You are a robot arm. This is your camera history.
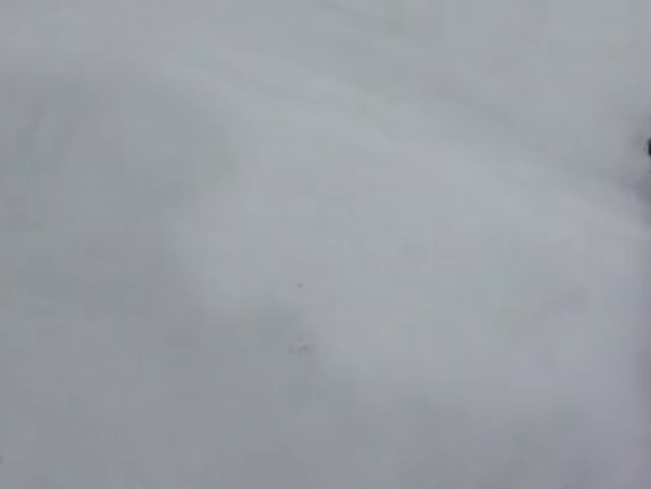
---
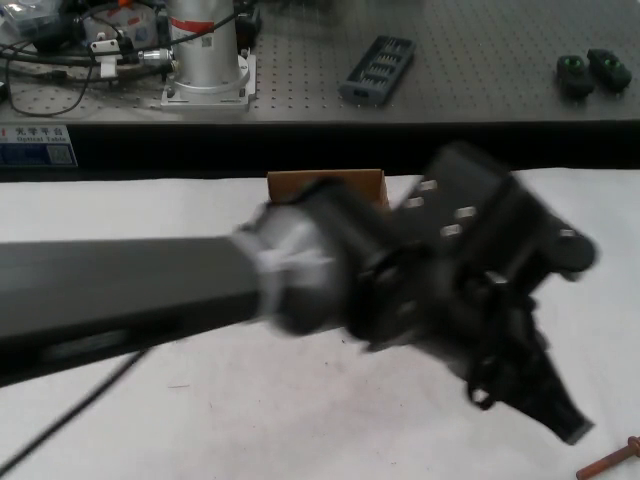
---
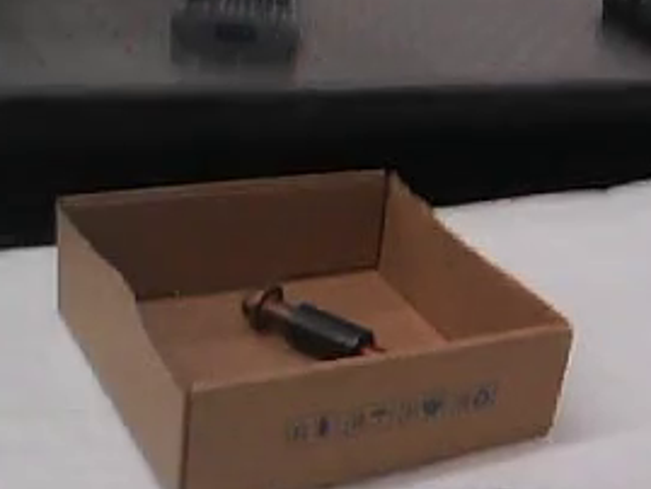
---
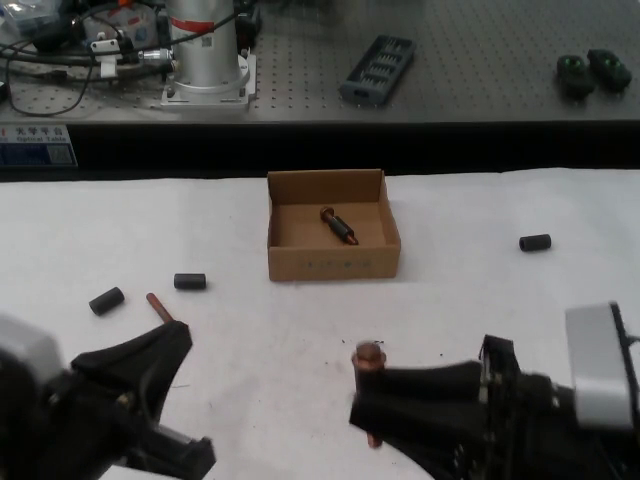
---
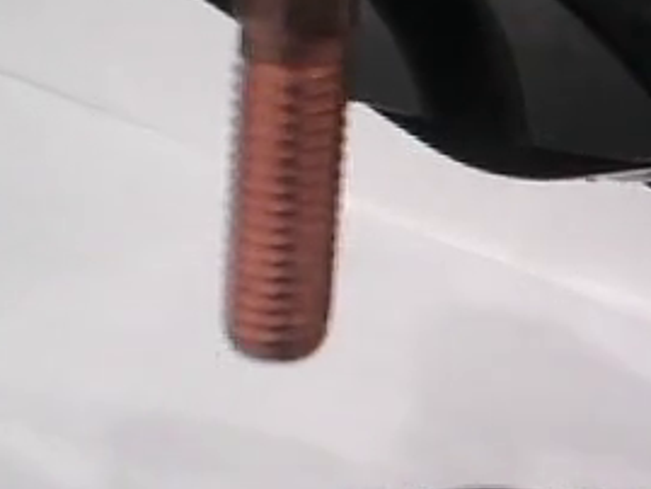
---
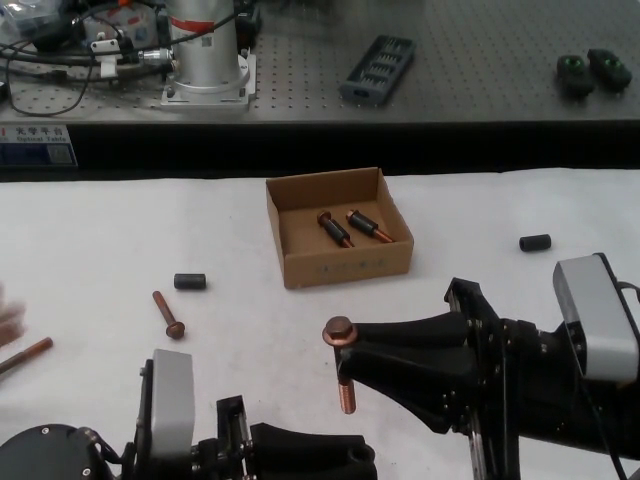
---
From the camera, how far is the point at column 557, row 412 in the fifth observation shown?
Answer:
~53.9 centimetres.
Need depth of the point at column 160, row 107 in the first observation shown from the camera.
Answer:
~30.1 centimetres.
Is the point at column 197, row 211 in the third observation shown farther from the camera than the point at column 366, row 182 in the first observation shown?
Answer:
Yes.
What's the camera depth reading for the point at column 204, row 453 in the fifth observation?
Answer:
~42.8 centimetres.
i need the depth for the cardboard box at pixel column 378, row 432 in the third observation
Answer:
~40.3 centimetres.
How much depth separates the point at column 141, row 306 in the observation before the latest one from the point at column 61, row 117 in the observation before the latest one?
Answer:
~23.6 centimetres.
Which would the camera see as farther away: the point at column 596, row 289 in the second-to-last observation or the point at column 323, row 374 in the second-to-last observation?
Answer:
The point at column 596, row 289 in the second-to-last observation.
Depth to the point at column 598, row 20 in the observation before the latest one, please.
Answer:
~13.3 centimetres.
